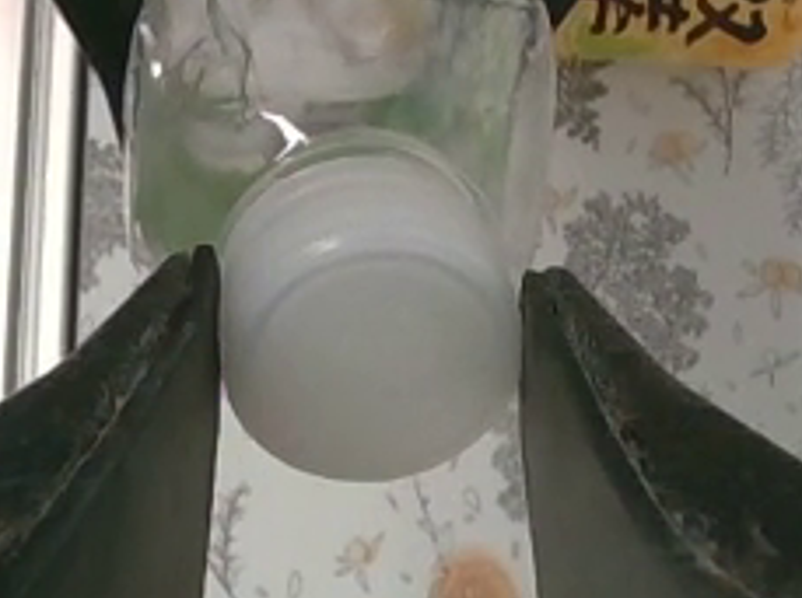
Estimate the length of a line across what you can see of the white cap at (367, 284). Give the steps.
Real size: about 3.8 cm
Endpoints: (367, 131), (367, 480)
Size in pixels = 480 - 131 = 349 px
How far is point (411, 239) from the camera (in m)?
0.135
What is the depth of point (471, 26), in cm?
16.0
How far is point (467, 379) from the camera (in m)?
0.139
